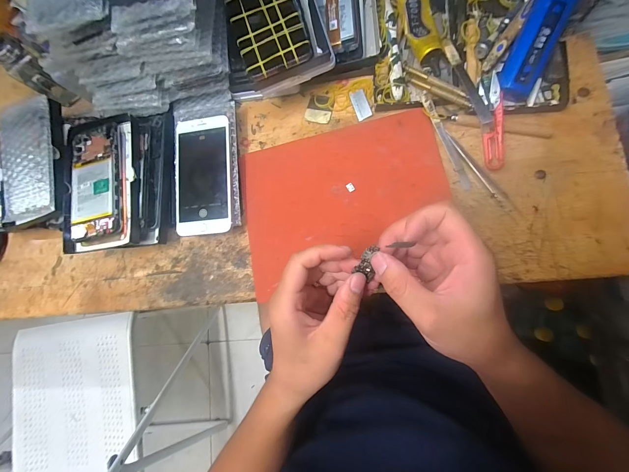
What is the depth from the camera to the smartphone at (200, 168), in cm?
36.9
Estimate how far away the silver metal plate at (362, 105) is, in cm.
37.0
